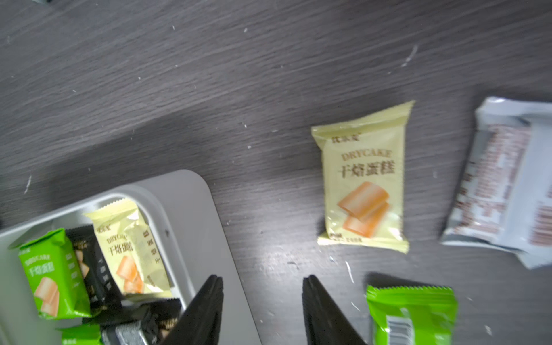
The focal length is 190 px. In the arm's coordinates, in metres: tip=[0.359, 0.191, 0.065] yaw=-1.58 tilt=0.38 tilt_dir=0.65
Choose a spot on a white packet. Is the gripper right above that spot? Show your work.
White packet: at (497, 220)
Going straight down, the gripper lands at: (287, 232)
Gap right in the image ≈ 0.117 m
Gap up in the image ≈ 0.025 m
Image right, in the arm's axes = (cos(yaw), sin(yaw)) = (cos(-1.58), sin(-1.58)) = (-0.009, -1.000)
Image up, in the arm's axes = (-sin(yaw), cos(yaw)) = (1.000, -0.009)
Move = gap right × image right + gap up × image up = 0.117 × (-0.009, -1.000) + 0.025 × (1.000, -0.009) = (0.024, -0.117) m
Goal = tip + move = (0.359, 0.191) + (0.024, -0.117) = (0.383, 0.074) m
Length of the move = √(0.024² + (-0.117)²) = 0.119 m
Lined up (within 0.02 m)? 0.119 ≥ 0.02, so no
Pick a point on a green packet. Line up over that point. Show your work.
Green packet: at (412, 313)
Going straight down, the gripper lands at: (287, 232)
Gap right in the image ≈ 0.086 m
Gap up in the image ≈ -0.040 m
Image right, in the arm's axes = (cos(yaw), sin(yaw)) = (cos(-1.58), sin(-1.58)) = (-0.009, -1.000)
Image up, in the arm's axes = (-sin(yaw), cos(yaw)) = (1.000, -0.009)
Move = gap right × image right + gap up × image up = 0.086 × (-0.009, -1.000) + (-0.040) × (1.000, -0.009) = (-0.041, -0.086) m
Goal = tip + move = (0.359, 0.191) + (-0.041, -0.086) = (0.318, 0.105) m
Length of the move = √((-0.041)² + (-0.086)²) = 0.095 m
Lined up already (within 0.02 m)? 0.095 ≥ 0.02, so no
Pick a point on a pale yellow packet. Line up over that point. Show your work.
Pale yellow packet: at (361, 145)
Going straight down, the gripper lands at: (287, 232)
Gap right in the image ≈ 0.044 m
Gap up in the image ≈ 0.062 m
Image right, in the arm's axes = (cos(yaw), sin(yaw)) = (cos(-1.58), sin(-1.58)) = (-0.009, -1.000)
Image up, in the arm's axes = (-sin(yaw), cos(yaw)) = (1.000, -0.009)
Move = gap right × image right + gap up × image up = 0.044 × (-0.009, -1.000) + 0.062 × (1.000, -0.009) = (0.062, -0.045) m
Goal = tip + move = (0.359, 0.191) + (0.062, -0.045) = (0.421, 0.146) m
Length of the move = √(0.062² + (-0.045)²) = 0.077 m
Lined up already (within 0.02 m)? 0.077 ≥ 0.02, so no
